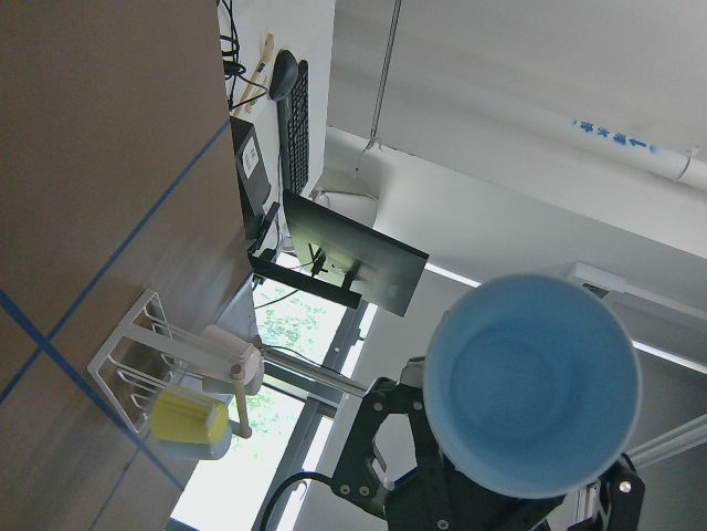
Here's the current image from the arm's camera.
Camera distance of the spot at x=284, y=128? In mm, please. Depth: 1255 mm.
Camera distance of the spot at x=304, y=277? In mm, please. Depth: 1239 mm.
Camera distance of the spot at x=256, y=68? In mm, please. Depth: 1020 mm.
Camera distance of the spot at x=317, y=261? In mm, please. Depth: 1276 mm.
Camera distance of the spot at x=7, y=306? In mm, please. Depth: 473 mm.
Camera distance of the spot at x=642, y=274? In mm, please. Depth: 2410 mm.
